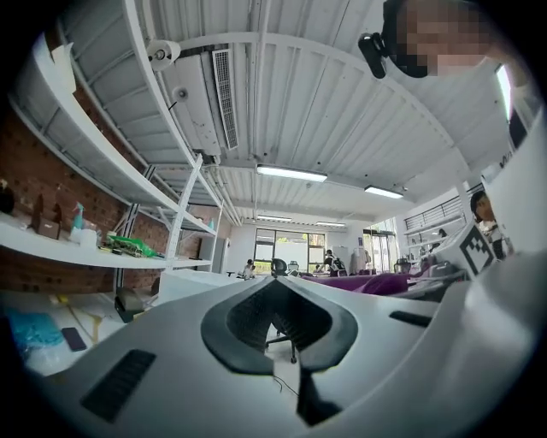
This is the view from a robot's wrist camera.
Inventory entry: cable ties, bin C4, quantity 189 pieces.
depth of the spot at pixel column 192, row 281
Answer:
~0.57 m
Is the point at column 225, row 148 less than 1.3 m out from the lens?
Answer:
nope
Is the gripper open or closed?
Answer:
The gripper looks open, with a gap between its two dark sides.
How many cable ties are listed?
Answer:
The inventory lists 189 pieces.
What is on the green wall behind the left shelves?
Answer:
The wall is reddish-brown brick, not green.
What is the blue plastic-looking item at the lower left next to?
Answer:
A dark, phone-shaped object.
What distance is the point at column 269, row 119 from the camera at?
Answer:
~1.56 m
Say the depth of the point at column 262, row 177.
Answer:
~2.90 m
